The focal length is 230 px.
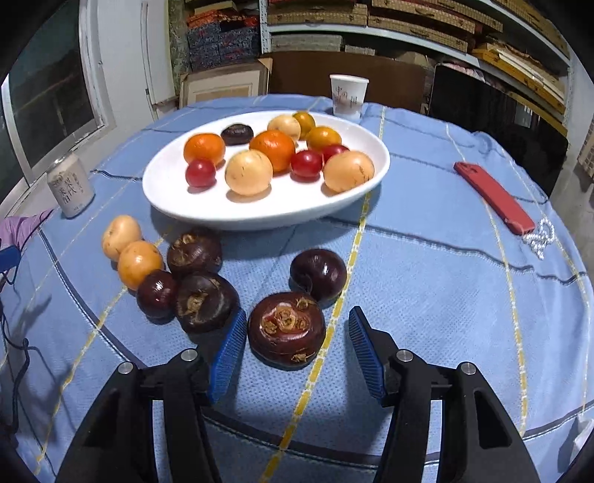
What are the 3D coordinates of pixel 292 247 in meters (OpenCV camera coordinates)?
(-0.004, -0.004, 0.168)

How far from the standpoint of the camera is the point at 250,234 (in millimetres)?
177

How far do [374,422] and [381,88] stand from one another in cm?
129.2

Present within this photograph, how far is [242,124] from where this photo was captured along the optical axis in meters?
0.271

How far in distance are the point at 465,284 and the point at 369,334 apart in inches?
4.43

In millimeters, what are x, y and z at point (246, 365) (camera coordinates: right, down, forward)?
(-29, 62, 115)

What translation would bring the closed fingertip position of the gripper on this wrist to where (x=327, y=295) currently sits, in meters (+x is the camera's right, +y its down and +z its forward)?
(0.016, -0.012, 0.000)

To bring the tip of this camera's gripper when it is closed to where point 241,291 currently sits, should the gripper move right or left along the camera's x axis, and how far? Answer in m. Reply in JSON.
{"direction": "left", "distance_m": 0.038}

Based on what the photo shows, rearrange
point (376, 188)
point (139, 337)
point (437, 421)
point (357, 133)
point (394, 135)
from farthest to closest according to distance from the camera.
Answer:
1. point (394, 135)
2. point (357, 133)
3. point (376, 188)
4. point (139, 337)
5. point (437, 421)

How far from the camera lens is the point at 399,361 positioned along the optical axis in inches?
2.81

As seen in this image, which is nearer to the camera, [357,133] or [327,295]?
[327,295]

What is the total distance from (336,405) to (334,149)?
21.0 cm

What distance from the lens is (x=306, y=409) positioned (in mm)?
99

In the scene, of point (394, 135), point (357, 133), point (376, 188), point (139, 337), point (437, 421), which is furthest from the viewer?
point (394, 135)

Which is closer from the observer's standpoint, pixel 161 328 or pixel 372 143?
pixel 161 328

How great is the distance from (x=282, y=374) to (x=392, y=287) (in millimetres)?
91

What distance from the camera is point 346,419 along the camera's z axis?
0.094 meters

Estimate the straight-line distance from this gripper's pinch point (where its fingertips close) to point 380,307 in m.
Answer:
0.052

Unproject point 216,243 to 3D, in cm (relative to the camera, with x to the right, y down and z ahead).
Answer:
(-5.6, -0.7, 14.9)

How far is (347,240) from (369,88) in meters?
1.168

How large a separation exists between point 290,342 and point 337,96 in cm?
41.8

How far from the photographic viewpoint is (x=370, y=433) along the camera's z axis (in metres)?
0.087

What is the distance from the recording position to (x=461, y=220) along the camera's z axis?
0.625 feet

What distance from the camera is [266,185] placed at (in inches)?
7.34

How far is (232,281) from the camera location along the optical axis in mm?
149

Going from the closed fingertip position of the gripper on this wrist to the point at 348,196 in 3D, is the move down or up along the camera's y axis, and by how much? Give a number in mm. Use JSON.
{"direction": "up", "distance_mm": 74}

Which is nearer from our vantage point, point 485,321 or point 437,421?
point 437,421
